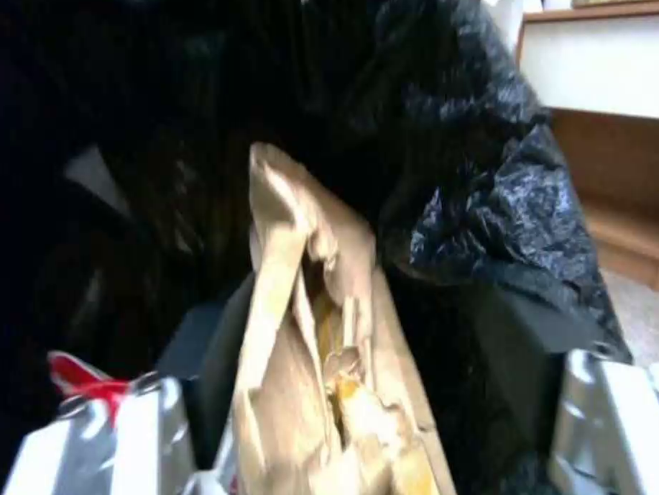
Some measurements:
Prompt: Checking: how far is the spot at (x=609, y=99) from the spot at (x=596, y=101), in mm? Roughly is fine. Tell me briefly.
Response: Straight line: 24 mm.

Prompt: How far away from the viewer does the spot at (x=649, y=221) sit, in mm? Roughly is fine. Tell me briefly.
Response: The depth is 855 mm.

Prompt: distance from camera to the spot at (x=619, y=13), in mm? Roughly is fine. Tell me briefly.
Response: The spot at (x=619, y=13) sits about 734 mm away.

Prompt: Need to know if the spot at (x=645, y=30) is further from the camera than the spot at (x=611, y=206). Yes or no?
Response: No.

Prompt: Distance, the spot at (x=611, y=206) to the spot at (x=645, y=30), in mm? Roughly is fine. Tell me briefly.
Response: Roughly 361 mm in a straight line.

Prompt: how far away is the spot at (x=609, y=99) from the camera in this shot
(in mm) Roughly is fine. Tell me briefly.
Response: Roughly 776 mm.

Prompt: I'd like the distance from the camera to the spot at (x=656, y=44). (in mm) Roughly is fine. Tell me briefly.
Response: Close to 700 mm.

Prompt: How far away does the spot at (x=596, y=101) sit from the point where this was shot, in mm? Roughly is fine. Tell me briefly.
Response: The depth is 794 mm.

